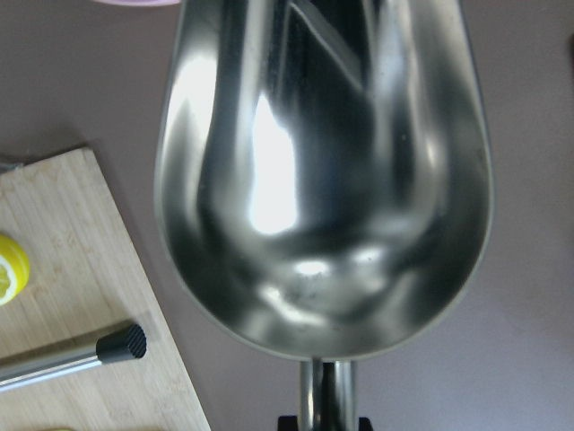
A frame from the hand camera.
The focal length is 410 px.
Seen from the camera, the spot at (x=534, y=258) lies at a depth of 375 millimeters.
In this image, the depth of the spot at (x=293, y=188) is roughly 110 millimeters.
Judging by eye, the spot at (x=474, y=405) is 404 millimeters from the camera.
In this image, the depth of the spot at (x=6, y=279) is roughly 350 millimeters.
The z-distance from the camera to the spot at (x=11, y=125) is 362 millimeters.
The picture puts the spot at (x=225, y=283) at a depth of 101 millimeters.
